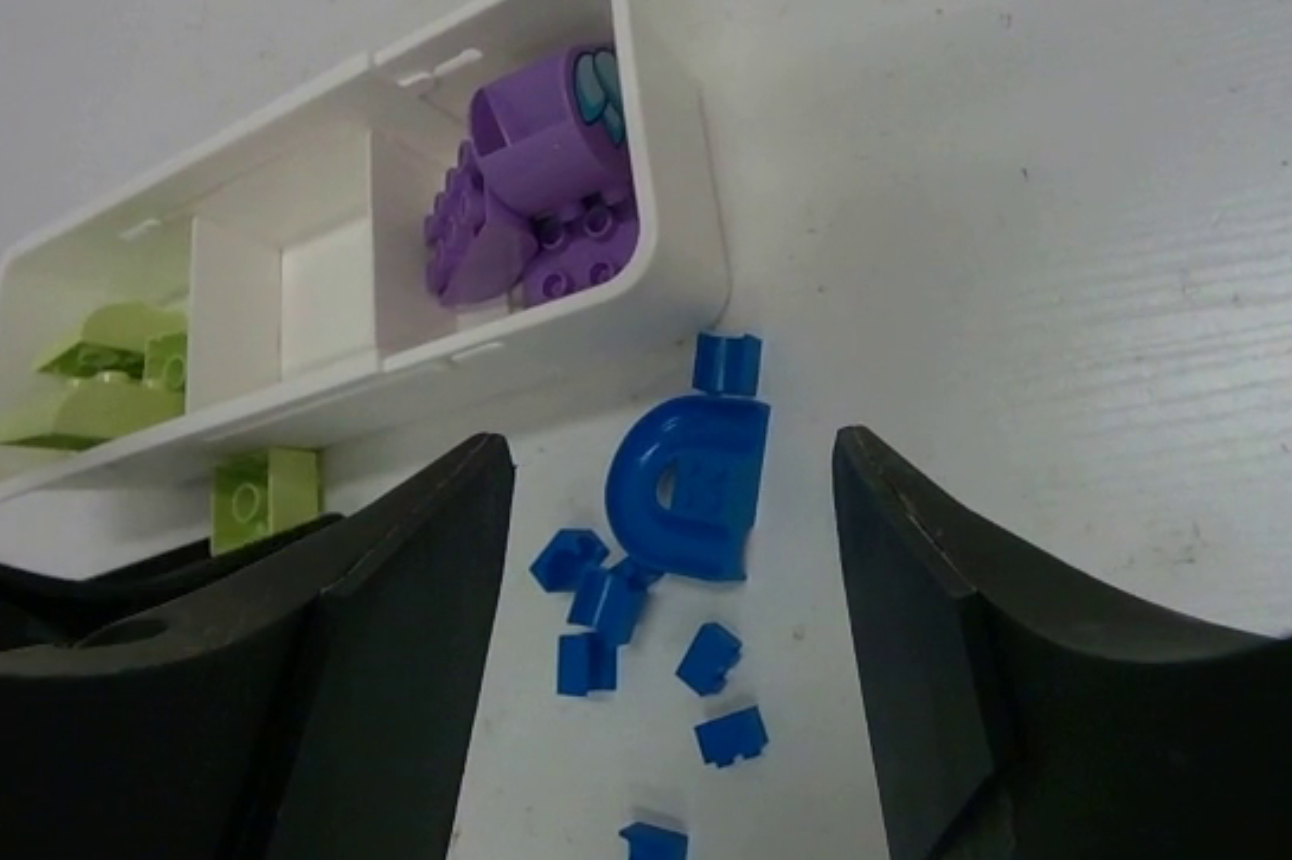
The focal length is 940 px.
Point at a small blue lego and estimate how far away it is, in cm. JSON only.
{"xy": [712, 655], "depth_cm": 24.3}
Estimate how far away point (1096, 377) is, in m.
0.22
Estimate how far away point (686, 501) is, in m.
0.24
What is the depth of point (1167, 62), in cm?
22.7
